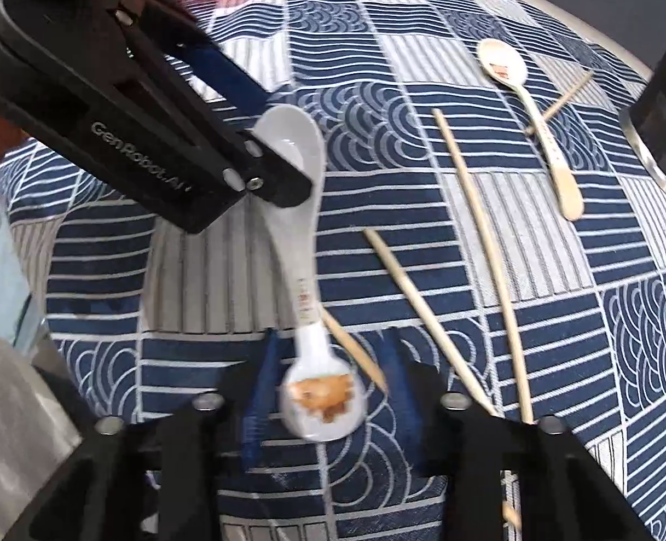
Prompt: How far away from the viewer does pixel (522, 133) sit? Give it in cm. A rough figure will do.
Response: 18 cm.

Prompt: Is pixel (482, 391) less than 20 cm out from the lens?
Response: Yep.

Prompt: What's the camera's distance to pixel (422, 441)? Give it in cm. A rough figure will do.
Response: 7 cm.

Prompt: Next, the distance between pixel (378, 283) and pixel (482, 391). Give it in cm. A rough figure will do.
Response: 6 cm.

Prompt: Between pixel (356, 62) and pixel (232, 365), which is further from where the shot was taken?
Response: Pixel (356, 62).

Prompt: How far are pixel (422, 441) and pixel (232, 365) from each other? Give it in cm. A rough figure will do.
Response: 8 cm.

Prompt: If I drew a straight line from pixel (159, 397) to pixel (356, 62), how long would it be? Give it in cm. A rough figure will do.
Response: 23 cm.

